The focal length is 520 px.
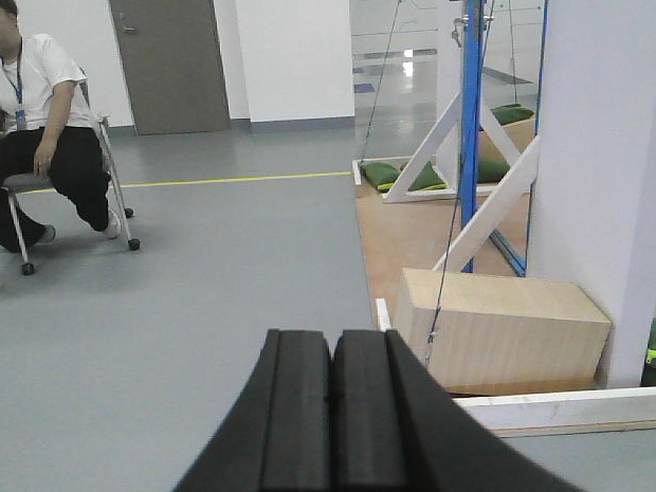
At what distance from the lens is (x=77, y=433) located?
1.460 m

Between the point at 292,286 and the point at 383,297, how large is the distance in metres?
0.394

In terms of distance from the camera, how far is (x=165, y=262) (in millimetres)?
2447

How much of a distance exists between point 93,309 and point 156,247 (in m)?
0.597

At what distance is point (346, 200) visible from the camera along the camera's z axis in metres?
3.066

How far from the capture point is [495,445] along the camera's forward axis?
0.082 m

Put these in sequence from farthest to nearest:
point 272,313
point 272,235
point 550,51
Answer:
point 272,235, point 272,313, point 550,51

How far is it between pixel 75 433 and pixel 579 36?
1717 millimetres

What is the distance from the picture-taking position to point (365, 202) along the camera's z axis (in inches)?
116.85

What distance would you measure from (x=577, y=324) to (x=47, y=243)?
100.67 inches

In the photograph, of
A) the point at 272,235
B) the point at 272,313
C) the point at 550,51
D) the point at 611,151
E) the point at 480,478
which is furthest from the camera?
the point at 272,235

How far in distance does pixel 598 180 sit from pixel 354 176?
199.1 centimetres

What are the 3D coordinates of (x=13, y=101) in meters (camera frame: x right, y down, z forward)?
(-1.436, -0.664, 2.403)

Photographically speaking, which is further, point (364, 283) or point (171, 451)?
point (364, 283)

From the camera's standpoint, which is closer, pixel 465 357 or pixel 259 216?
pixel 465 357

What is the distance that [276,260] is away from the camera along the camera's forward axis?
238.6 cm

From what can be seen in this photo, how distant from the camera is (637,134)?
1.129 metres

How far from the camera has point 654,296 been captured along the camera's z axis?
1243 millimetres

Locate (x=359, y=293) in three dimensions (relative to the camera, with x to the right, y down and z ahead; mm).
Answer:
(122, 187, 2062)

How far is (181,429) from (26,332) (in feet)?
2.969

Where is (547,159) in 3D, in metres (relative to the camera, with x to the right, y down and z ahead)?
(0.686, -0.272, 1.638)

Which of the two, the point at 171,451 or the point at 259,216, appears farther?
the point at 259,216

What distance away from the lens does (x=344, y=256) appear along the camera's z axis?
2.369m
